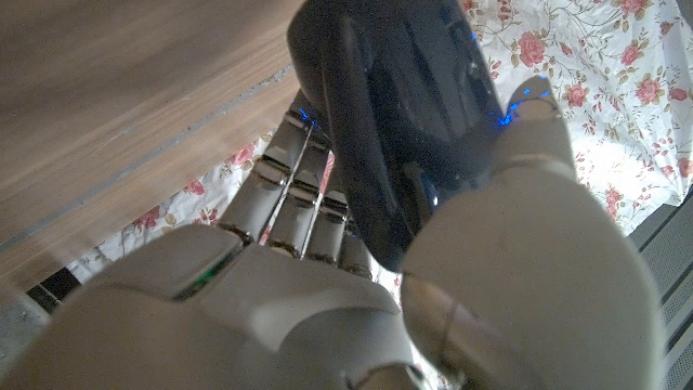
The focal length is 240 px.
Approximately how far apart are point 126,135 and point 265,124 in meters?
0.246

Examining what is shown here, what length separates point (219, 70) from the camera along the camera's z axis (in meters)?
0.176

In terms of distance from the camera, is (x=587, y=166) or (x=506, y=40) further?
(x=587, y=166)

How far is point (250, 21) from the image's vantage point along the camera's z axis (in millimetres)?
147

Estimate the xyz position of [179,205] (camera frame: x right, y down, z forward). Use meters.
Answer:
(-0.328, 0.003, 0.463)

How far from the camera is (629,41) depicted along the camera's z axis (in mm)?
678

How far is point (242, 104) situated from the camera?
0.263 m

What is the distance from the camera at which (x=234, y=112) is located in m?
0.270

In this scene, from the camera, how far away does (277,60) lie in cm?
22.1

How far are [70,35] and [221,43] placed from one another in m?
0.072

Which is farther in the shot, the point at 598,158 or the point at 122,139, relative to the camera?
the point at 598,158

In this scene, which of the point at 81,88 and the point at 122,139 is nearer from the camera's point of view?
the point at 81,88

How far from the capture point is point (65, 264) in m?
0.407

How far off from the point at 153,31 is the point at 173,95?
6.5cm

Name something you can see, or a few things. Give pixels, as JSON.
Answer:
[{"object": "mug", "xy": [401, 119]}]

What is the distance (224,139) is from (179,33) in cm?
23.5

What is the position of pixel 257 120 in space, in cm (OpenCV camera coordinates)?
(-13.8, -11.3, 35.6)

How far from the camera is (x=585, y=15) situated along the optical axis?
666mm
